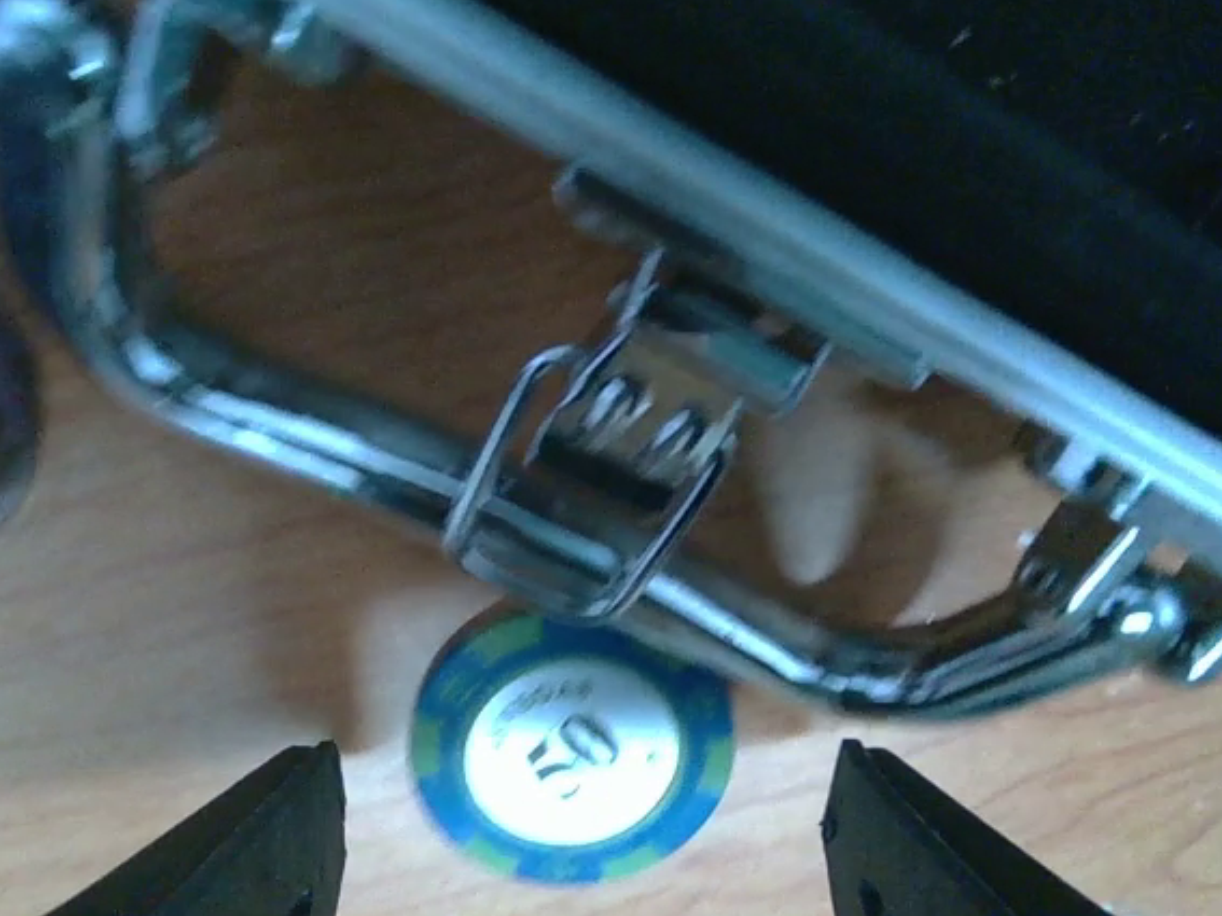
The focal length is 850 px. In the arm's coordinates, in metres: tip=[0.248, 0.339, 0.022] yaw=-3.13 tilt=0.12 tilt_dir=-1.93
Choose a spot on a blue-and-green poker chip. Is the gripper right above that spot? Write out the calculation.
Blue-and-green poker chip: pixel (570, 748)
Where the gripper would land: (585, 753)
Gap right in the image ≈ -0.001 m
Gap up in the image ≈ 0.000 m
Image right, in the arm's axes = (cos(yaw), sin(yaw)) = (cos(-3.13), sin(-3.13)) = (-1.000, -0.012)
Image up, in the arm's axes = (-sin(yaw), cos(yaw)) = (0.012, -1.000)
Move = gap right * image right + gap up * image up = -0.001 * (-1.000, -0.012) + 0.000 * (0.012, -1.000) = (0.001, 0.000) m
Goal = tip + move = (0.248, 0.339) + (0.001, 0.000) = (0.249, 0.339) m
Distance to move = sqrt(0.001^2 + 0.000^2) = 0.001 m
Lined up (within 0.02 m)? 0.001 < 0.02, so yes
